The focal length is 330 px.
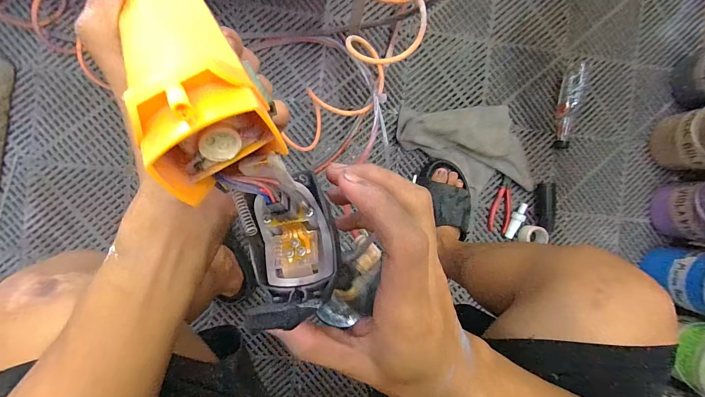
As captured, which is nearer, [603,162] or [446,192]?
[446,192]

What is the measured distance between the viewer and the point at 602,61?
0.834m

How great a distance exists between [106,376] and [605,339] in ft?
1.121

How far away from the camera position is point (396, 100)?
778 millimetres

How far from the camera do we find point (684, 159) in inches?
31.23

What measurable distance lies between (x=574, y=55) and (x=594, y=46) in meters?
0.070

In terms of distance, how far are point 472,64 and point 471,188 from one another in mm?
299

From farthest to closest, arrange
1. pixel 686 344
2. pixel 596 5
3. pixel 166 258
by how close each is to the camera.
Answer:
pixel 596 5 → pixel 686 344 → pixel 166 258

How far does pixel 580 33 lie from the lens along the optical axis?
82.3 centimetres

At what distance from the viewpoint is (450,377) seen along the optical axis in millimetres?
183

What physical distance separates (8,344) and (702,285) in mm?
1109

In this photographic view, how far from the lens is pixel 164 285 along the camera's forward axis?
19.5 centimetres

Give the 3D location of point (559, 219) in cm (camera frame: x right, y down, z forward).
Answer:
(51.1, 5.3, 80.8)

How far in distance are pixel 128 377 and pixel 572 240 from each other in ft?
3.057

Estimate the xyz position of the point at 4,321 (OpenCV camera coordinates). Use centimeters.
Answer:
(-23.9, 8.4, 22.4)

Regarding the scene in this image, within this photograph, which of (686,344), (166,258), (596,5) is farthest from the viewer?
(596,5)

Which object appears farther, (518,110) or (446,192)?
(518,110)

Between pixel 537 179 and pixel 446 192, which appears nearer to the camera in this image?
pixel 446 192

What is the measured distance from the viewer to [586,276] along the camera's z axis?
28.3 centimetres

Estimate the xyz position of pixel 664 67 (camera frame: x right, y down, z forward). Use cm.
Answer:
(81.6, -34.3, 85.6)

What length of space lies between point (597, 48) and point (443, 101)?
43.2cm

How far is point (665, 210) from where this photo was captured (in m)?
0.812

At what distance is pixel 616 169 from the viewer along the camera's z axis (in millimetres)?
834
